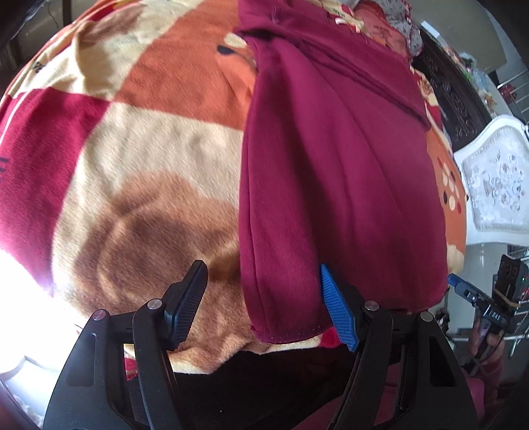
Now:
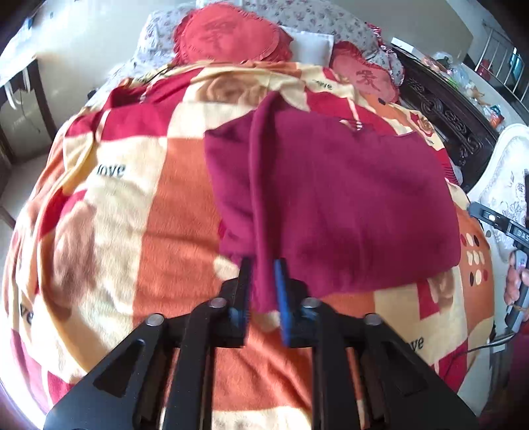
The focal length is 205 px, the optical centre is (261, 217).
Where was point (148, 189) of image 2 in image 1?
[190, 5]
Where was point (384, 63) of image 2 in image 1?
[405, 32]
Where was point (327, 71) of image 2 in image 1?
[346, 8]
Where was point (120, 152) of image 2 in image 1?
out of view
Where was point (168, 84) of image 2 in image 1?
out of view
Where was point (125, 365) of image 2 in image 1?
on the gripper
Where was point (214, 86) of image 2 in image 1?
out of view
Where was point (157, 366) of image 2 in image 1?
on the gripper
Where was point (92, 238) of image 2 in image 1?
[139, 14]
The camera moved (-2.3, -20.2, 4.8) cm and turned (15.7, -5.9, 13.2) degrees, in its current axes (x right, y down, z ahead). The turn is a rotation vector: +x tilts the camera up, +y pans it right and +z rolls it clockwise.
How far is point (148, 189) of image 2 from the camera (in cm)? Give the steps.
Same point in image 1: (190, 5)
Lens distortion: too large to triangulate
Estimated depth ~ 20.8 cm
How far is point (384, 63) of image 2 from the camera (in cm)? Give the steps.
Same point in image 1: (405, 32)
Lens distortion: too large to triangulate
Estimated depth ~ 69.3 cm
